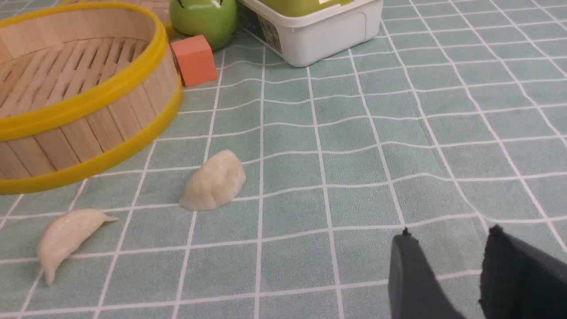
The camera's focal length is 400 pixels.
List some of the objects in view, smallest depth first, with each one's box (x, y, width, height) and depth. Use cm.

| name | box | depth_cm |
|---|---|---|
| round bamboo steamer basket | [0, 2, 183, 192] | 38.5 |
| orange block | [171, 35, 47, 51] | 40.7 |
| white plastic container | [238, 0, 145, 67] | 40.9 |

